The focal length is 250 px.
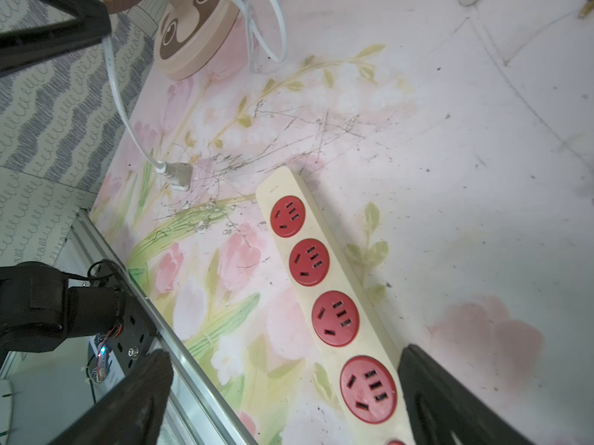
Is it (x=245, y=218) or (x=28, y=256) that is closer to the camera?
(x=245, y=218)

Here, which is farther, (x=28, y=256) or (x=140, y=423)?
(x=28, y=256)

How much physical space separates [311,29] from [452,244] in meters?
0.282

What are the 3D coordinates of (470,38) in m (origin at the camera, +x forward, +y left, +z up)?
(0.216, -0.145, 0.145)

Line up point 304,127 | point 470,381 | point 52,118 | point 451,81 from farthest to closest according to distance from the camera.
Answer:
point 52,118, point 304,127, point 451,81, point 470,381

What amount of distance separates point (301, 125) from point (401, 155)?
0.115 meters

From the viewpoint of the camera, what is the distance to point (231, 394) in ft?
0.835

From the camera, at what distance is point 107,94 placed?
0.507 m

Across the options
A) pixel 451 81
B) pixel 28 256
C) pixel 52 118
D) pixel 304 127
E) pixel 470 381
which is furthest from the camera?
pixel 28 256

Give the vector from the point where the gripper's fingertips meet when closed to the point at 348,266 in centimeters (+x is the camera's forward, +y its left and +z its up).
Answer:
(11.9, -4.8, 1.4)

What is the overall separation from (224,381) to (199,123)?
0.334 m

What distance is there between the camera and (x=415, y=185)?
21.3 cm

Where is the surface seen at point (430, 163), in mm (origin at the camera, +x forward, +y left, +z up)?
(211, -108, 45)

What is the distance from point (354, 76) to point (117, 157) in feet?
1.636

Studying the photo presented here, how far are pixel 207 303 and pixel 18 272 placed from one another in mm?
216

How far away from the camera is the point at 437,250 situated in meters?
0.196

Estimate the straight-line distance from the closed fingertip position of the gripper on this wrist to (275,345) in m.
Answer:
0.160

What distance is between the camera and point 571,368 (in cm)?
15.3

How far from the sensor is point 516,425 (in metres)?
0.159

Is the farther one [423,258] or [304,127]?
[304,127]

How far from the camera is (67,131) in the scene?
0.477 metres

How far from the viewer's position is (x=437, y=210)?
20.1 centimetres

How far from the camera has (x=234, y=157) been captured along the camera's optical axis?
0.327 metres

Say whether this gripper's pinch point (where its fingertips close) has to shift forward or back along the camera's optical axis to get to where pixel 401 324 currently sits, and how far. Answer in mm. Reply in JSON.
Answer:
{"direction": "forward", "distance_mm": 101}

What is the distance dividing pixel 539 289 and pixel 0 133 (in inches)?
29.25

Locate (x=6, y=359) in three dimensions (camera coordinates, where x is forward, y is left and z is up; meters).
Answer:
(0.525, 0.653, -0.287)

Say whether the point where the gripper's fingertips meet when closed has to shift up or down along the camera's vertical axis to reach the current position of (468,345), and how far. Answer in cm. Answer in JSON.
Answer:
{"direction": "down", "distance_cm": 2.8}
